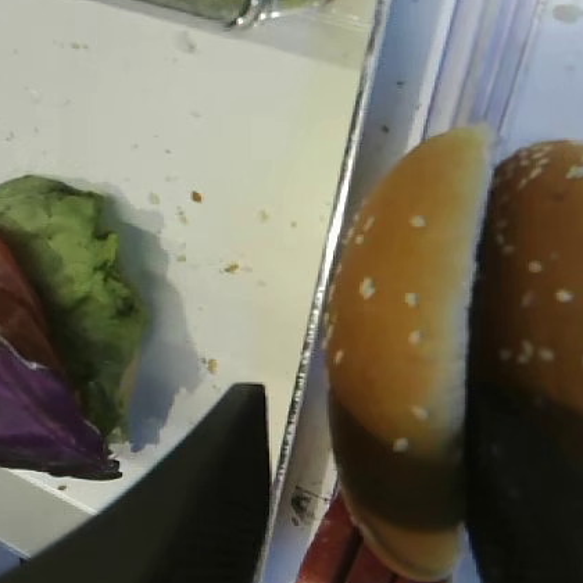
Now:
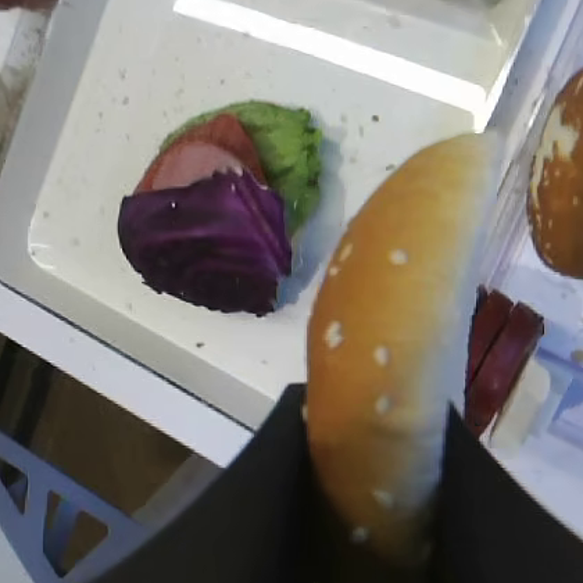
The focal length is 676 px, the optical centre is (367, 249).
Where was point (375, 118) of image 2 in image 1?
[196, 197]
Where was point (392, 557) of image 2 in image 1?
on the gripper
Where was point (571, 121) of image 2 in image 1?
hidden
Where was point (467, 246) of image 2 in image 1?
moved
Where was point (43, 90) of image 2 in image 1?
out of view
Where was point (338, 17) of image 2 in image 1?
[106, 40]
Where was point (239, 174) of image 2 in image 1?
out of view
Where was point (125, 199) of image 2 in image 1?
out of view
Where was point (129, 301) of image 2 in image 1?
out of view
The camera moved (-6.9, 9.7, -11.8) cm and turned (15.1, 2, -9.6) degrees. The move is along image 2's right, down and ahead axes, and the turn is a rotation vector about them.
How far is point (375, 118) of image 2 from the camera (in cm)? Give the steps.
In image 1: (196, 197)
Lens distortion: small
Without the rotation = (196, 197) rotated by (-15.1, -2, 9.6) degrees = (165, 346)
Shift in y = 346 - 118 = 228 px
Pixels from centre = 346 - 249 = 97 px
Depth = (focal length × move down - pixels from centre × move ahead) / shift = (676 × 9.7 - 97 × (-11.8)) / 228 = (6557.2 - (-1144.6)) / 228 = 7701.8 / 228 = 33.8 cm
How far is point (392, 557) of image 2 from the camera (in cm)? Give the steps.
In image 1: it moves with the camera, so can't triangulate
Depth by eye ≈ 6.9 cm
